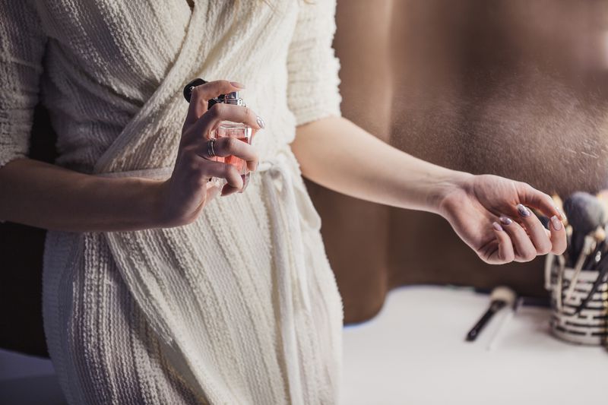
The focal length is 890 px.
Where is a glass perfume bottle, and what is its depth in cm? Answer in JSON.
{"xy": [234, 133], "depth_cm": 126.3}
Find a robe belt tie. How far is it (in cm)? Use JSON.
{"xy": [284, 248], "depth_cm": 151.5}
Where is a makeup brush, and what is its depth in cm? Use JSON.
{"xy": [583, 257], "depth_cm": 146.5}
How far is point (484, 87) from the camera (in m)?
1.373
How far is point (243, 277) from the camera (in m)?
1.486
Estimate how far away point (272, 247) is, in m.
1.523
